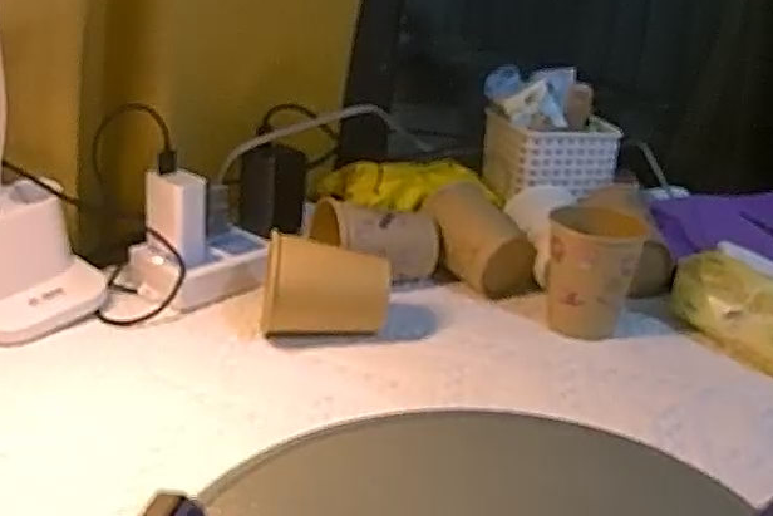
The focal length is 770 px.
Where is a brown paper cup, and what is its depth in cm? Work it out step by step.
Position in the image: (321, 288)
Edges: (265, 283), (387, 299)
Apparent size = √((387 − 265)² + (299 − 283)²) = 123 px
Real size ≈ 8.1 cm
Depth = focal length × real size / apparent size = 770 × 8.1 / 123 = 50.7 cm
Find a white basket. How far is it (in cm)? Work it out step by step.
Position in the image: (523, 157)
Edges: (483, 154), (617, 163)
Apparent size = √((617 − 483)² + (163 − 154)²) = 134 px
Real size ≈ 12.2 cm
Depth = focal length × real size / apparent size = 770 × 12.2 / 134 = 70.1 cm
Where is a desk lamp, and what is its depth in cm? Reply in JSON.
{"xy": [21, 270], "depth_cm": 46.8}
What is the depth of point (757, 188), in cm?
125.1
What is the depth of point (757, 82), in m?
1.23
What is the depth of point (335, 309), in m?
0.49
